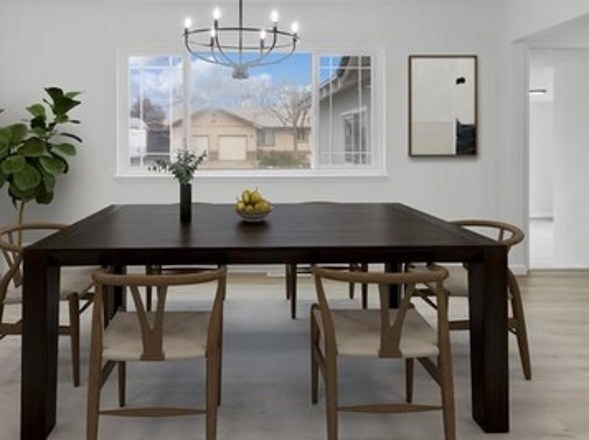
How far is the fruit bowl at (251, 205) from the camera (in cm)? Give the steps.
Edges: (234, 205), (272, 205)
Physical span ≈ 20.4 cm
Span in pixels = 272 - 234 = 38 px
Focal length ≈ 570 px
Distance = focal length · physical span / span in pixels = 570 · 20.4 / 38 = 306.0 cm
